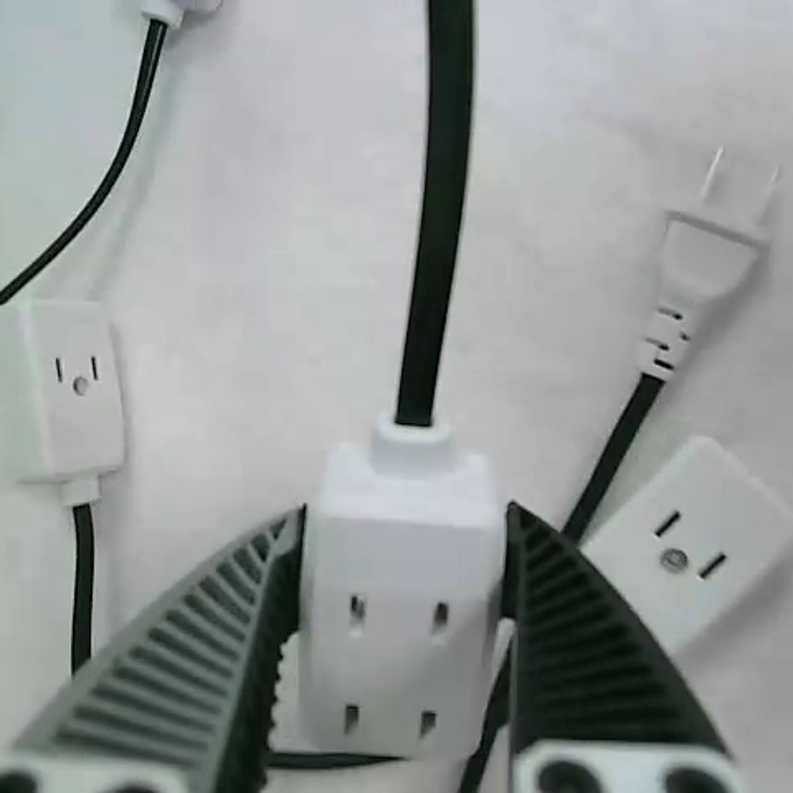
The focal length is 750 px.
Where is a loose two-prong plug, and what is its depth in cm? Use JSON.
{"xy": [711, 251], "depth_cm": 15.8}
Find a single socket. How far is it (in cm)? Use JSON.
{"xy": [63, 392], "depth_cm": 18.5}
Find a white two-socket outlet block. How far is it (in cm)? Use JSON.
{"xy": [400, 618], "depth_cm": 11.0}
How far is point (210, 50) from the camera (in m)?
0.18
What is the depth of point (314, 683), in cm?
11.5
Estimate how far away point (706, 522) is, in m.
0.16
